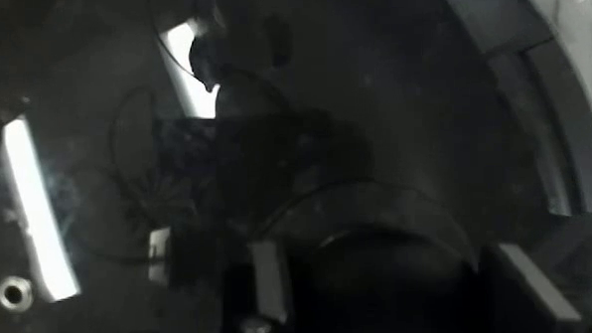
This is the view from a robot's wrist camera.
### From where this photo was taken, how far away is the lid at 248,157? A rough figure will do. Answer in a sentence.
The lid at 248,157 has a depth from the camera of 21 centimetres.

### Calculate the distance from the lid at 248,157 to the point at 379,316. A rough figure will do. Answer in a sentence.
The straight-line distance between the lid at 248,157 and the point at 379,316 is 7 centimetres.

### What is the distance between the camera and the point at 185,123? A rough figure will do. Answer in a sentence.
From the viewpoint of this photo, the point at 185,123 is 21 centimetres away.

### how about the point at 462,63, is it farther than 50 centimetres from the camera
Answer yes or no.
no

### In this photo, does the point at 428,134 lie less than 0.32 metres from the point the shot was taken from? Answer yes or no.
yes

